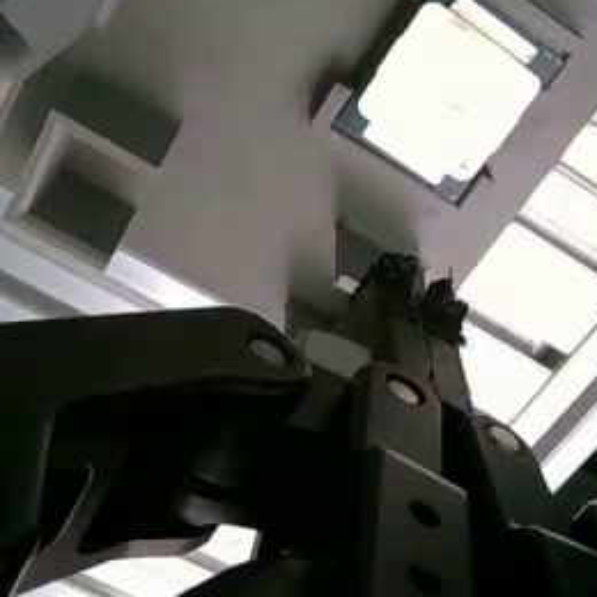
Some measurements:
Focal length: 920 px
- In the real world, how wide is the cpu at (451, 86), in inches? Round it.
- 2 in
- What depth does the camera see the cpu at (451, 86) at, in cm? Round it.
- 27 cm
